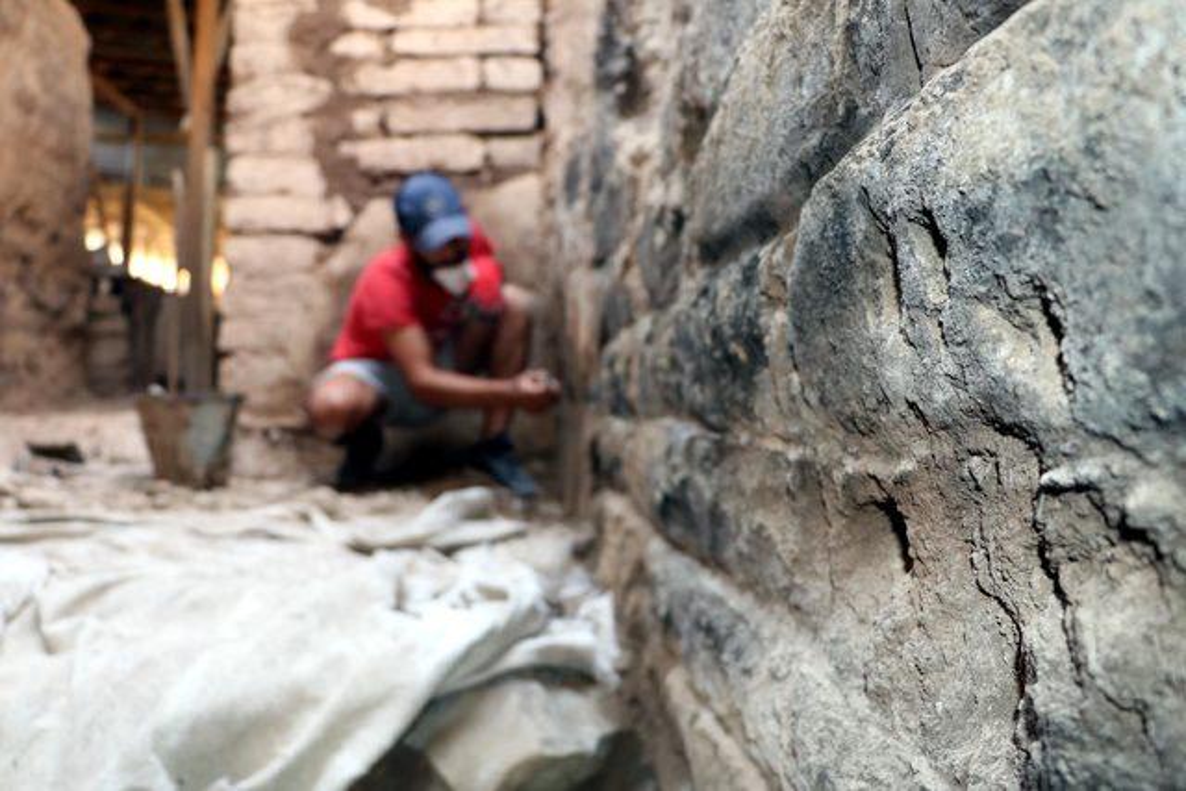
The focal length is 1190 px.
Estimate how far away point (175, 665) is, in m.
1.92
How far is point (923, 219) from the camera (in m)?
1.40
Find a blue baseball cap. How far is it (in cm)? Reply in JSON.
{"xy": [430, 212], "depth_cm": 323.8}
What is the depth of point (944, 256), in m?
1.39
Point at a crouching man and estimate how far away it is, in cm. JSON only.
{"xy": [430, 341], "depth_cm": 342.2}
